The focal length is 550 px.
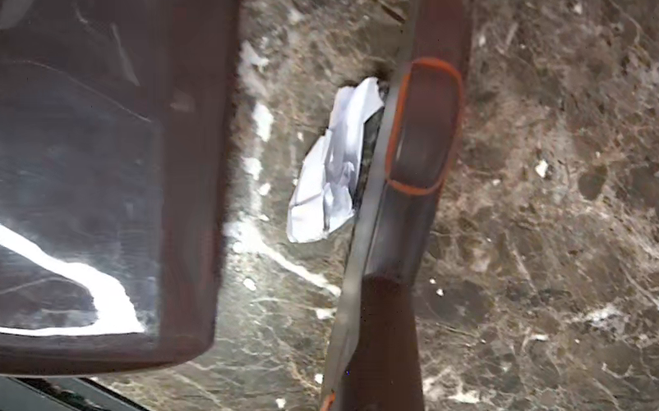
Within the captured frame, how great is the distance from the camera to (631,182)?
28.2 cm

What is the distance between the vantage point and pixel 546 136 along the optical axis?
0.270 meters

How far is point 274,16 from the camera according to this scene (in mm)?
247

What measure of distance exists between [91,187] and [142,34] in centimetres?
6.3

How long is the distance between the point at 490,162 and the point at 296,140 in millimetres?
95

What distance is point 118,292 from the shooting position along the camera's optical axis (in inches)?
10.37

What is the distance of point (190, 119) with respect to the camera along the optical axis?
0.829 feet

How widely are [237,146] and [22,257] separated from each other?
0.100m

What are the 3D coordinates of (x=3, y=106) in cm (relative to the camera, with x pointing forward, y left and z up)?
(22.9, 12.2, 3.3)

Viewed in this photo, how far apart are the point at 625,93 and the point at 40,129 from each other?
25.9 centimetres

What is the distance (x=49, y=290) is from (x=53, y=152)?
0.058 m

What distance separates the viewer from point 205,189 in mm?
263

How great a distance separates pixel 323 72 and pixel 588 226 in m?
0.158

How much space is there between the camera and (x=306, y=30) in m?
0.249

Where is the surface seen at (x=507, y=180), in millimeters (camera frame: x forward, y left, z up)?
(276, -90, 10)

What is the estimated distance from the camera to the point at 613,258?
0.968 ft

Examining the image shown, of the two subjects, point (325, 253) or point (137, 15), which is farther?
point (325, 253)

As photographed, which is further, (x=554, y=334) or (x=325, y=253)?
(x=554, y=334)

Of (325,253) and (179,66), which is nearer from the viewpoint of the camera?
(179,66)

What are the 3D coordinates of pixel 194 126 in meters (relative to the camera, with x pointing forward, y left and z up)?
(0.254, 0.057, 0.030)

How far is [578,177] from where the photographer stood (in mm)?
279

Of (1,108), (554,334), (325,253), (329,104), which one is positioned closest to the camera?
(1,108)

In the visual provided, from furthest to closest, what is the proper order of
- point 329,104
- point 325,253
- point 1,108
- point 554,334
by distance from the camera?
1. point 554,334
2. point 325,253
3. point 329,104
4. point 1,108
